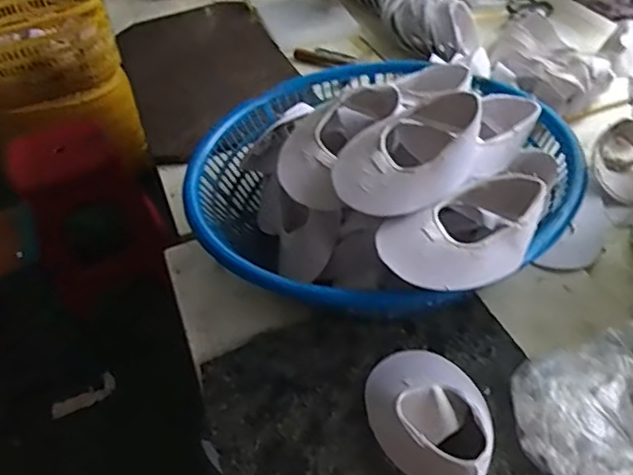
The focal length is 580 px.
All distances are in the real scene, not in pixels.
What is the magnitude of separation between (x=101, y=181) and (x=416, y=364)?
51.06 inches

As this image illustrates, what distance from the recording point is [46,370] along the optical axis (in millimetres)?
1756

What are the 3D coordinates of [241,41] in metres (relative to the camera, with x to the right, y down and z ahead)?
(-0.174, -0.454, 1.356)

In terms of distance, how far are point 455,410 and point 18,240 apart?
101.9 centimetres

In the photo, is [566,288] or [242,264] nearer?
[242,264]

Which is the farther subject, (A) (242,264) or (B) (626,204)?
(B) (626,204)

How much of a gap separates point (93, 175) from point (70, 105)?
0.442 m

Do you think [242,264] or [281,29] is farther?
[281,29]

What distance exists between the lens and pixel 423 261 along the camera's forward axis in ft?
2.008

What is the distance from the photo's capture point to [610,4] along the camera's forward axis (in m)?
1.385

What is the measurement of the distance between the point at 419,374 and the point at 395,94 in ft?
1.138

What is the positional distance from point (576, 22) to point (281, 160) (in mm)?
948

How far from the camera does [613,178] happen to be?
3.001ft

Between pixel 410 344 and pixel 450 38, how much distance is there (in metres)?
0.704

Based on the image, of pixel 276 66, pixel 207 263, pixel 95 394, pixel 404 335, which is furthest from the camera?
pixel 95 394

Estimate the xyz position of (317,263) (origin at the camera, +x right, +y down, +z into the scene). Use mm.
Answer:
(2, 35, 784)

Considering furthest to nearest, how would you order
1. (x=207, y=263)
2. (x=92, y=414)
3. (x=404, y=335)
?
1. (x=92, y=414)
2. (x=207, y=263)
3. (x=404, y=335)

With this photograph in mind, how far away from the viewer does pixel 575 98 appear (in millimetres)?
1023

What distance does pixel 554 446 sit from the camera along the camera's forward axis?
594 mm

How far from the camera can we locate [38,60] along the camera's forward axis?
1.825m

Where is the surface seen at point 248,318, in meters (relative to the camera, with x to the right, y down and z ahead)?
(-0.095, 0.114, 0.826)

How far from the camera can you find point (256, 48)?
1.320 meters

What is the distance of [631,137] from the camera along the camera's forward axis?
99.3cm
